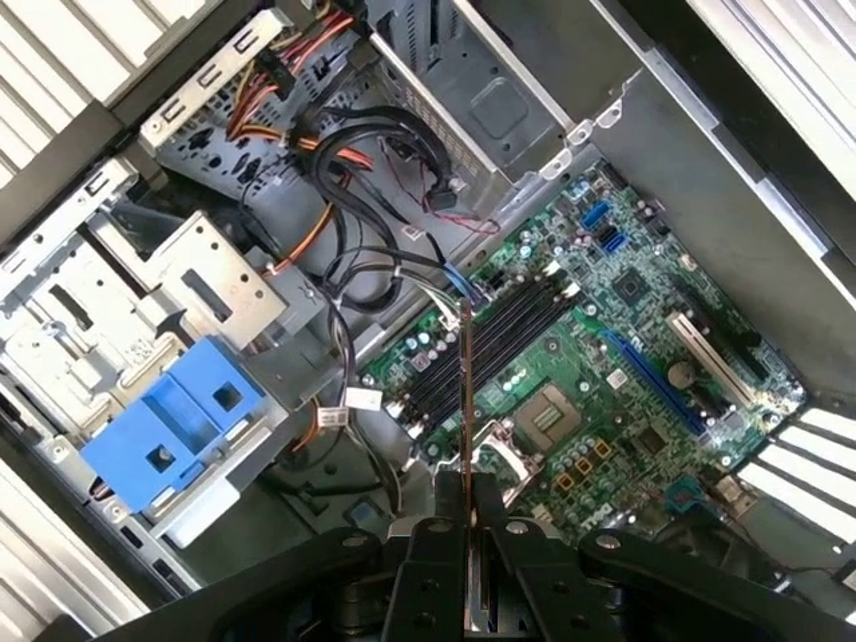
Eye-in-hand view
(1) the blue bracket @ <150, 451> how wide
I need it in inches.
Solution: It's about 1.6 in across.
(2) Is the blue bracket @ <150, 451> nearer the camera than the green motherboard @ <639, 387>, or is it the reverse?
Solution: Closer: the blue bracket
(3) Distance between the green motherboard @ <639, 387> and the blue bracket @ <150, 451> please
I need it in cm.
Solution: About 32.6 cm apart.
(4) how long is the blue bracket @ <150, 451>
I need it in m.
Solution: Roughly 0.084 m.
